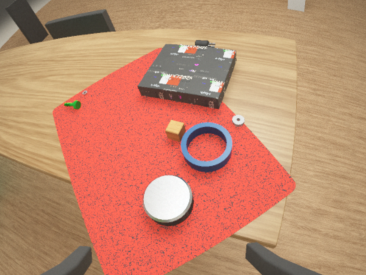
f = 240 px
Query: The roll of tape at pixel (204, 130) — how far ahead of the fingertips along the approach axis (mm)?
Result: Along the tool axis, the roll of tape at pixel (204, 130) sits beyond the tool tip by 323 mm.
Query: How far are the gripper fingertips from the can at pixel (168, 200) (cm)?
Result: Distance from the claw tips to the can at pixel (168, 200) is estimated at 25.0 cm.
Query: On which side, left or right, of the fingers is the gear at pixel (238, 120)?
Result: To center on the gear at pixel (238, 120), the arm must translate right.
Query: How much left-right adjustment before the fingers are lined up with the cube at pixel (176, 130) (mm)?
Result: The side offset from the fingertips to the cube at pixel (176, 130) works out to 33 mm to the right.
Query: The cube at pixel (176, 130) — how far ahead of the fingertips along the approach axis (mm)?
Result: Along the tool axis, the cube at pixel (176, 130) sits beyond the tool tip by 318 mm.
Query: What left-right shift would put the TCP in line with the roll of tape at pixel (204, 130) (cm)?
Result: The sideways correction needed to align the end effector with the roll of tape at pixel (204, 130) is 9.0 cm to the right.
